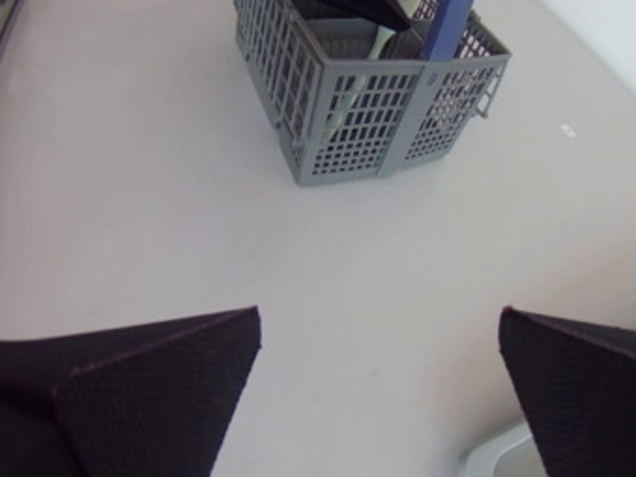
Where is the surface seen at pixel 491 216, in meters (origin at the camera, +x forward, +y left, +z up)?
(0.334, -0.144, 0.018)

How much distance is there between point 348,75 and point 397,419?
20.5 centimetres

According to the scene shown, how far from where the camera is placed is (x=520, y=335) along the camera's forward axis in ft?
0.289

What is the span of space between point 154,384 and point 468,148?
368mm

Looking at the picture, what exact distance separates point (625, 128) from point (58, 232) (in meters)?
0.660

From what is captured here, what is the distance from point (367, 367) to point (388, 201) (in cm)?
13.3

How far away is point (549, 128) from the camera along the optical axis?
0.420 m

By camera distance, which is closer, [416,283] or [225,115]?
[416,283]

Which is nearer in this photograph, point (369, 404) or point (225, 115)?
point (369, 404)

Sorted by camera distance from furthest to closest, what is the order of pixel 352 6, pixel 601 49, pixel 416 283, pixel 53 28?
pixel 601 49
pixel 53 28
pixel 416 283
pixel 352 6

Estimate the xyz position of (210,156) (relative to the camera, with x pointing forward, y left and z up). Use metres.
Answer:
(0.321, 0.085, 0.063)

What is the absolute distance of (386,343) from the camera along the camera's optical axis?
10.41 inches

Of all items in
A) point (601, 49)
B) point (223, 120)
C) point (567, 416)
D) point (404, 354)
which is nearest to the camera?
point (567, 416)

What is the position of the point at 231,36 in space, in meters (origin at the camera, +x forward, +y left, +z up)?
(0.408, 0.098, 0.210)

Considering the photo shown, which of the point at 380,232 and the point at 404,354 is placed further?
the point at 380,232

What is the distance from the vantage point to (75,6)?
408 millimetres

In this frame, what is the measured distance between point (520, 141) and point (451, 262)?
0.615 feet

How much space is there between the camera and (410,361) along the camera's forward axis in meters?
0.260

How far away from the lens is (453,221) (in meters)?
0.325

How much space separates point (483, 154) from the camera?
0.373m

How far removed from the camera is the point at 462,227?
32.3 cm

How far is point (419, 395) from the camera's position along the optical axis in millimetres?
248

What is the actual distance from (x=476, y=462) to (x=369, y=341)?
0.102 metres
